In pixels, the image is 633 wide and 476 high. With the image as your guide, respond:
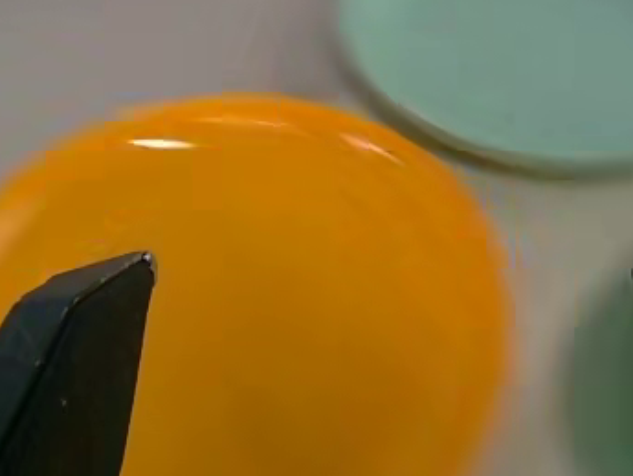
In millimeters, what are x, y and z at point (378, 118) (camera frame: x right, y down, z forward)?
(27, -51, 312)

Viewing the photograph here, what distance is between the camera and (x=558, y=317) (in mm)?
242

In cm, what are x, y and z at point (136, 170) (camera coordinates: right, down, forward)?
(-7.0, -2.7, 28.6)

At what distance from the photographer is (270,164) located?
28.7cm

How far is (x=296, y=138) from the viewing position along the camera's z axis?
0.286 metres

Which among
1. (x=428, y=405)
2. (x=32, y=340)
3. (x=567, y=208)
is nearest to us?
(x=32, y=340)

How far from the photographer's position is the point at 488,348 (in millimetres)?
223

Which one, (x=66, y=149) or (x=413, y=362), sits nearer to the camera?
(x=413, y=362)

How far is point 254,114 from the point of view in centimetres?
28.9

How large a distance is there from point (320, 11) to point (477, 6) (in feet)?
0.259

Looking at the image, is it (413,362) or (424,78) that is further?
(424,78)

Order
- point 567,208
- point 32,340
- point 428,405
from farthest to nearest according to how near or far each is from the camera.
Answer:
point 567,208 → point 428,405 → point 32,340

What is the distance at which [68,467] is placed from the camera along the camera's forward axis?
7.3 centimetres

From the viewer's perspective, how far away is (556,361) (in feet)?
0.758

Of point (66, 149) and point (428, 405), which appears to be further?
point (66, 149)

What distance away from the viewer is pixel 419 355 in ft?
0.767

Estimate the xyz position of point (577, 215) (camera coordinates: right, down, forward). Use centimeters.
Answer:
(9.7, -0.8, 26.7)

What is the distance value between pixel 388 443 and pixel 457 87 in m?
0.163

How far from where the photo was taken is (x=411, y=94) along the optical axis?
0.998 feet

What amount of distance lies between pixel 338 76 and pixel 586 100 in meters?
0.110

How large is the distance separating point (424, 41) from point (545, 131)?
2.99 inches
